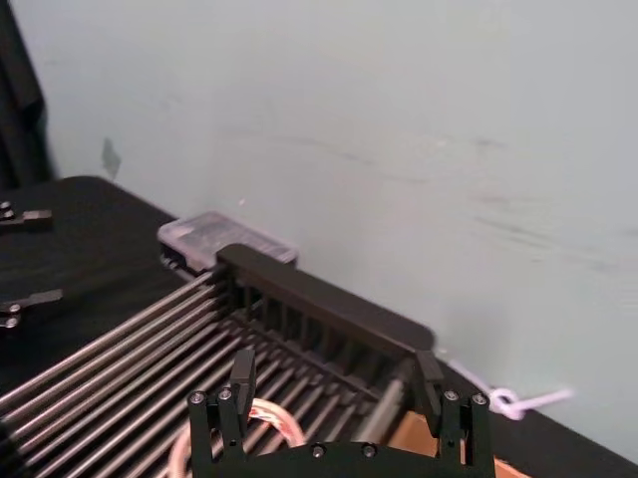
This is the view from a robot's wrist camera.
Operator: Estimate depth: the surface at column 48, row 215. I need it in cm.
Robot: About 30.6 cm.
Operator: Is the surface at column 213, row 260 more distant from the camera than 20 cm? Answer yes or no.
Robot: Yes.
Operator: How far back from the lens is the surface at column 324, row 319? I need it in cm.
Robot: About 32.3 cm.
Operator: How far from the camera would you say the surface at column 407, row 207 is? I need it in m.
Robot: About 0.353 m.
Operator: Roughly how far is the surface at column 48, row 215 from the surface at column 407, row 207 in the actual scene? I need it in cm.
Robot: About 29.6 cm.
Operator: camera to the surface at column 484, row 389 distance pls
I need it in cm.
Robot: About 35.7 cm.
